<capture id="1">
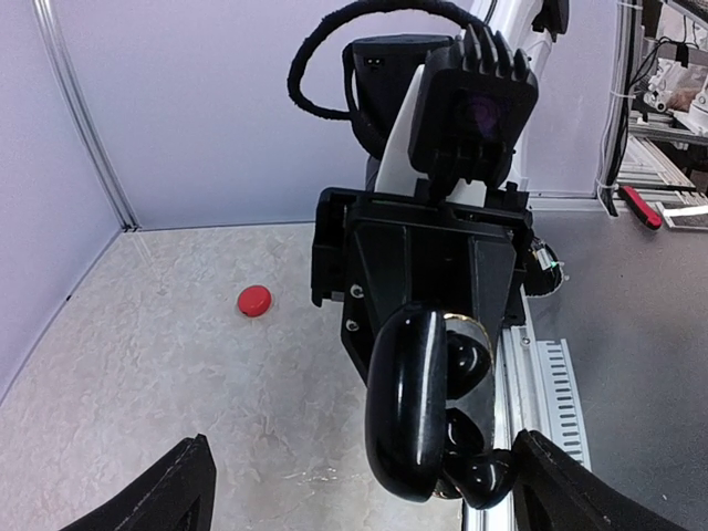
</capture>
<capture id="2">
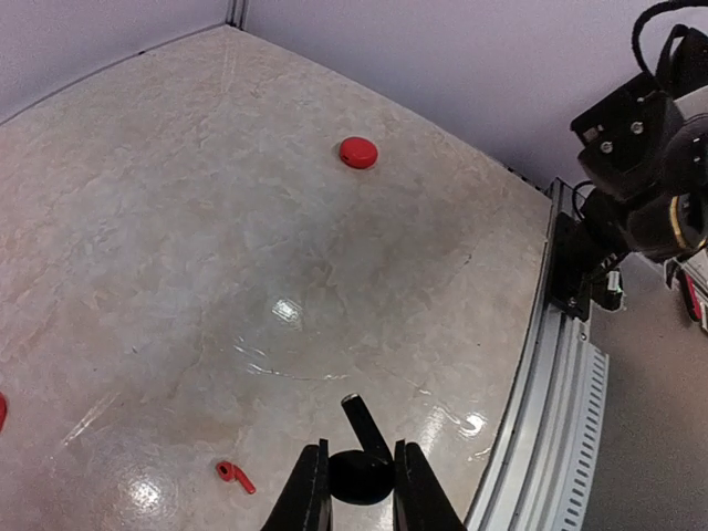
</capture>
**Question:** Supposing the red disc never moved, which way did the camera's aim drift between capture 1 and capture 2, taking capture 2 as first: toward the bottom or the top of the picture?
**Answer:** The top

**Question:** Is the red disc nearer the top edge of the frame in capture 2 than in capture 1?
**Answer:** Yes

